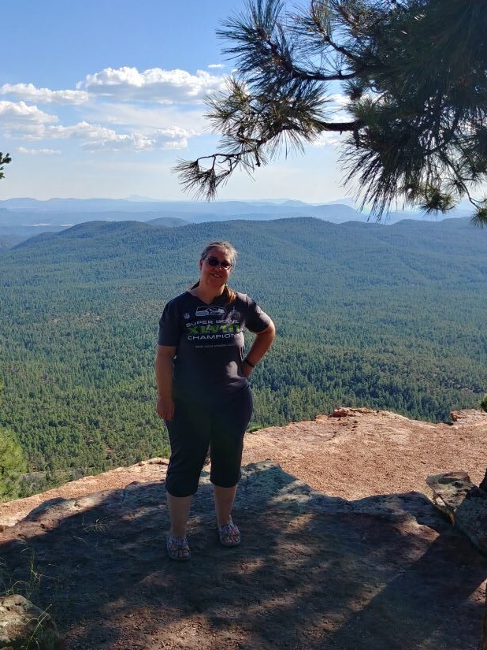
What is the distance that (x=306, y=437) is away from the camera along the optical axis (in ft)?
25.5

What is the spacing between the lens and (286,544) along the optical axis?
332cm

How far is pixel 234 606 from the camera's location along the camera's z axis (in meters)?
2.65

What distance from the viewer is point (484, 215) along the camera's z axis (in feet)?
20.1

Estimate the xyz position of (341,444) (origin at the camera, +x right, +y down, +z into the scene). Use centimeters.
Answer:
(126, 155, 739)

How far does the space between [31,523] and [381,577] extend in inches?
83.8

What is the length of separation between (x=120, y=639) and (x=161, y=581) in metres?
0.45

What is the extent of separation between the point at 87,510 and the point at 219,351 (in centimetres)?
169

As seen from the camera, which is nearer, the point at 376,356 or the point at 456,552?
the point at 456,552

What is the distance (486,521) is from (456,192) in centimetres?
328

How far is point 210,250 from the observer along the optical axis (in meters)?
2.79

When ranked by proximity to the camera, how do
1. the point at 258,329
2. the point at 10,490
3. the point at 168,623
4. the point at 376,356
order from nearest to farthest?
the point at 168,623 < the point at 258,329 < the point at 10,490 < the point at 376,356

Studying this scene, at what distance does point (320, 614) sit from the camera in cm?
267

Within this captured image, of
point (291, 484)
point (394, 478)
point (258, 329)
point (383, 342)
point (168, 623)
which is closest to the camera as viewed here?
point (168, 623)

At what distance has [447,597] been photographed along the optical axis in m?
2.97

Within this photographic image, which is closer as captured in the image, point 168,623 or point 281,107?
point 168,623

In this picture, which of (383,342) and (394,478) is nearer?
(394,478)

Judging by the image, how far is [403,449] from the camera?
286 inches

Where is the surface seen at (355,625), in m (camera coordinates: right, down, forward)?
(0.52, 1.39, 2.63)

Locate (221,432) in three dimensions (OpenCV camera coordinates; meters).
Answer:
(-0.12, 0.55, 2.90)

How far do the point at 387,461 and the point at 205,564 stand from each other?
430 cm

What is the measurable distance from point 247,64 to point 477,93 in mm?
1884

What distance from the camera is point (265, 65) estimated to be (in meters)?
4.89
